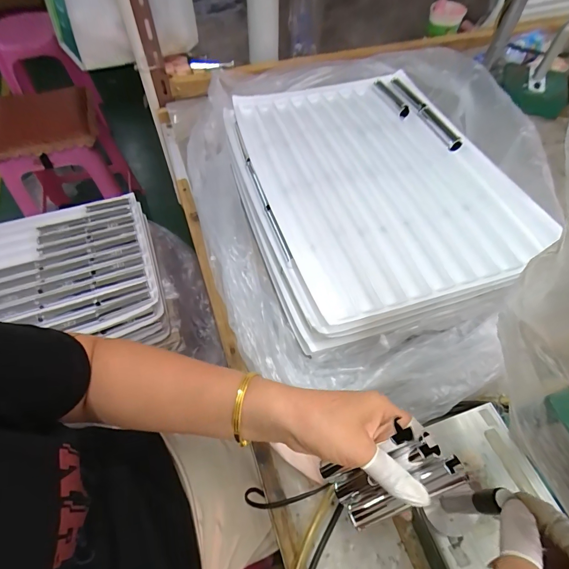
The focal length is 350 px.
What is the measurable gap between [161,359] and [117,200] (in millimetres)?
556

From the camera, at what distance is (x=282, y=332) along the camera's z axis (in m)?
0.43

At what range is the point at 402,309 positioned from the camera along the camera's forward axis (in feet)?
1.21

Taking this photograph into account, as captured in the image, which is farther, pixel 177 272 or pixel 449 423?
pixel 177 272

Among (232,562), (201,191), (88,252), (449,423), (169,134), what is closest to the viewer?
(449,423)

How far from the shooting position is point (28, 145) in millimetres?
1005

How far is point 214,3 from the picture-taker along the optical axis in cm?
102.9

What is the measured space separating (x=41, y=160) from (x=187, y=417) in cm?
108.6

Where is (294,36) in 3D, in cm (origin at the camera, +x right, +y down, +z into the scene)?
(2.1, -56.6, 80.0)

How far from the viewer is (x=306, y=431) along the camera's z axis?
25.4 cm

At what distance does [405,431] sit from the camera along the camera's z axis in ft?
0.84

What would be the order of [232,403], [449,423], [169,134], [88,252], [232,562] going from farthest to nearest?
[169,134]
[88,252]
[232,562]
[449,423]
[232,403]

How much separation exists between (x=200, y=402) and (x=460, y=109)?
1.914 feet

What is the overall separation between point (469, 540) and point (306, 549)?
14.4 centimetres

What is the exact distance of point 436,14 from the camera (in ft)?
2.69

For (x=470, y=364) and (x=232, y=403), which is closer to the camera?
(x=232, y=403)

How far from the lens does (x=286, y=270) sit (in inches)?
16.41

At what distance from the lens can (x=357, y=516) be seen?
0.26m

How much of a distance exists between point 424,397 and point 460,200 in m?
0.27

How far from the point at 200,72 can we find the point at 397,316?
645mm

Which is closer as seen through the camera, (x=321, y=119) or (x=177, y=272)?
(x=321, y=119)

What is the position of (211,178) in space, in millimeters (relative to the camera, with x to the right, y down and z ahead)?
(-118, -170, 561)

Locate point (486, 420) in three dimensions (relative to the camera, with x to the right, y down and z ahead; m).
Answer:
(0.211, 0.142, 0.362)
